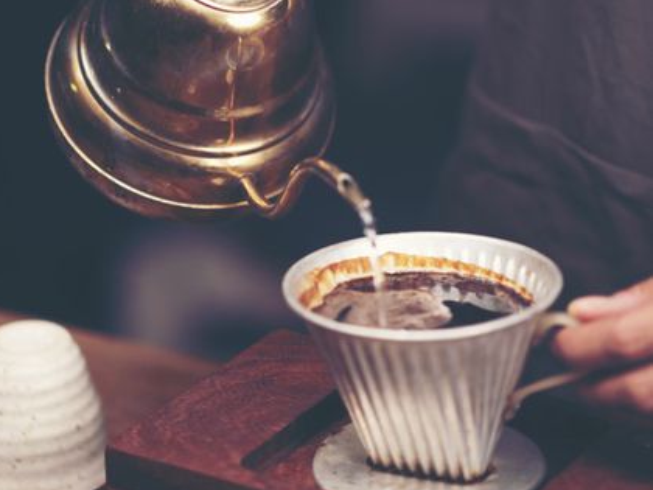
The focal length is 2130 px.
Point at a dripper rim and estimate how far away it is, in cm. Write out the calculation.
Pixel: (387, 333)
Edges: (282, 287), (562, 287)
Apparent size = 562 − 282 = 280 px
Real size ≈ 12.4 cm
Distance = focal length × real size ÷ apparent size = 2130 × 12.4 ÷ 280 = 94.3 cm
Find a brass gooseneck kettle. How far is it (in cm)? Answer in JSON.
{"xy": [198, 75], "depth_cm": 97.8}
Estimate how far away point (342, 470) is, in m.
0.952
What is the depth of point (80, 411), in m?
1.083
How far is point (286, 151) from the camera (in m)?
1.019
